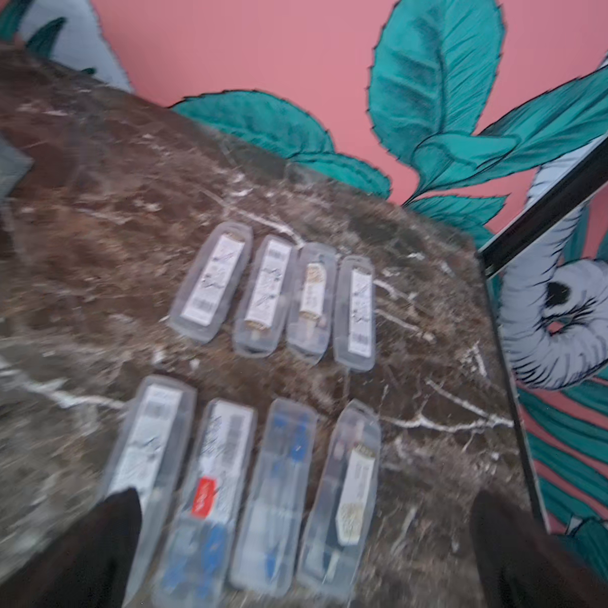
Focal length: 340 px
Distance the end effector must still advance to draw even with the white label located at (x=203, y=300)?
8.8in

Whether the white label located at (x=203, y=300) is to the gripper's right. True or false?
False

